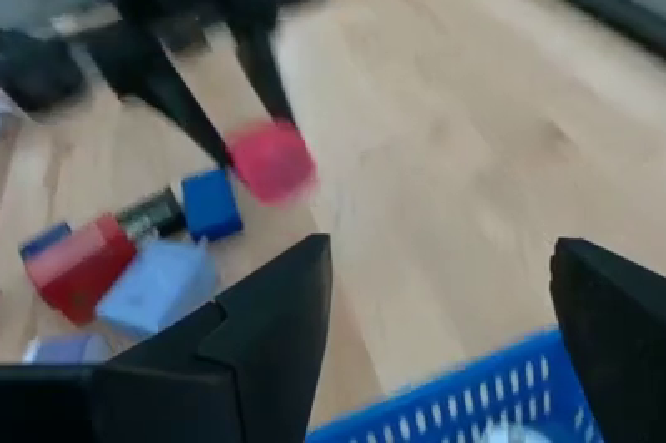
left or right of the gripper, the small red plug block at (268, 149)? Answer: left
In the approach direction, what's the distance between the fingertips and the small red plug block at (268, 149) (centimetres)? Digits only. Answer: 15
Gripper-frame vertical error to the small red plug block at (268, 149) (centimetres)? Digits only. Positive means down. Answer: 3
